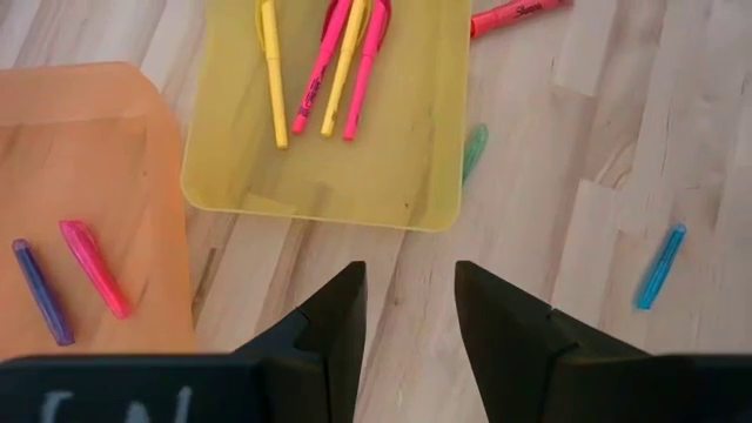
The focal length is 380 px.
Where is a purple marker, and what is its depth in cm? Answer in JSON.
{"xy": [41, 295], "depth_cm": 28.0}
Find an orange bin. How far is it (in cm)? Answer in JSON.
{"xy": [95, 141], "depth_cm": 30.6}
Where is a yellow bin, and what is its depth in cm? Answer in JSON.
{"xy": [354, 176], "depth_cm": 32.4}
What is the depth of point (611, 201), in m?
0.346
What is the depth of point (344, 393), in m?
0.075
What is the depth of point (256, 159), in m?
0.317
